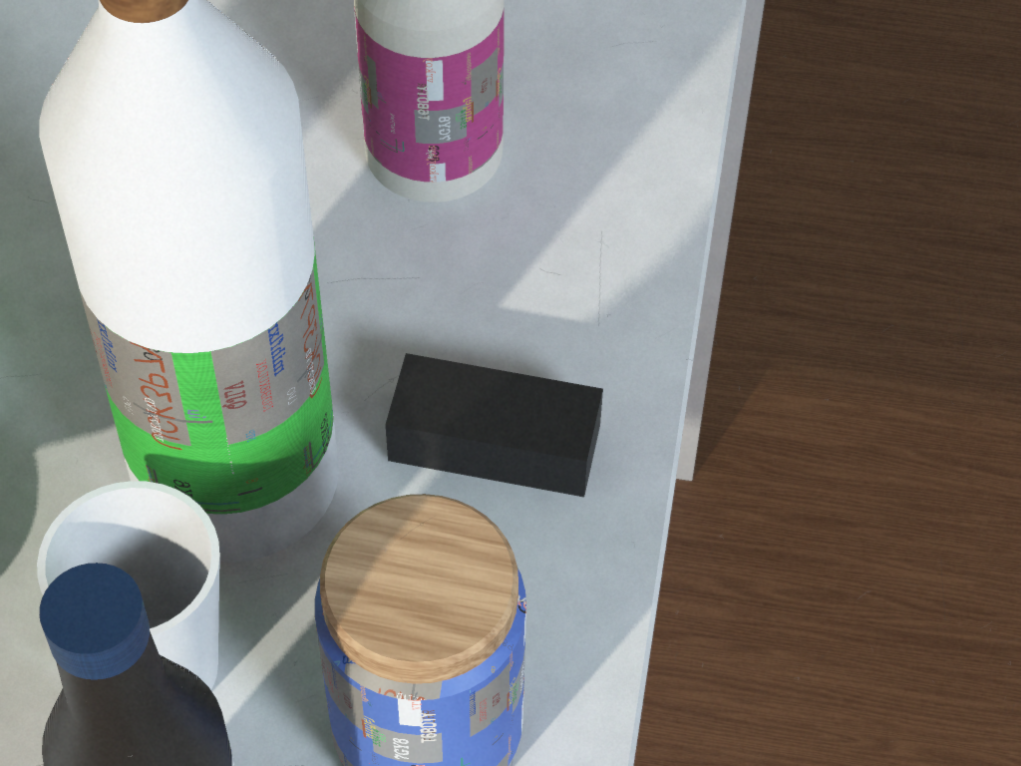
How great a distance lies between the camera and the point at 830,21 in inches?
80.59

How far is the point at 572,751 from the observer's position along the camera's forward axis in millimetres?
866

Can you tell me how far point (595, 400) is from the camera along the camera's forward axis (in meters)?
0.92

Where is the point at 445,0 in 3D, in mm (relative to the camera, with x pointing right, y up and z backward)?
(-27, 160, -915)

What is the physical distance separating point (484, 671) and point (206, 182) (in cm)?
19.7

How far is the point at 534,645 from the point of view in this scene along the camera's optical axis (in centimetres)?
89.1

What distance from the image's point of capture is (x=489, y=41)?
0.94 metres

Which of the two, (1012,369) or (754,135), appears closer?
(1012,369)

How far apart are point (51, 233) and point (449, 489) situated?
0.23 metres

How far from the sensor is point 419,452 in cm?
92.8

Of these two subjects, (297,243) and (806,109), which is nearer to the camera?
(297,243)

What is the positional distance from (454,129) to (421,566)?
0.27 meters

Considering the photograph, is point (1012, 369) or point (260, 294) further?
point (1012, 369)

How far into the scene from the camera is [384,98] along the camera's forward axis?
96.6 centimetres

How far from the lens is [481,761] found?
82.5 centimetres

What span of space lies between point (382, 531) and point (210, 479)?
10.6cm

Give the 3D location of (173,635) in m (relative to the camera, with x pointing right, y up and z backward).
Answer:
(-0.123, -0.092, -0.800)

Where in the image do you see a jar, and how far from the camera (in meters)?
[422,636], 0.755 meters
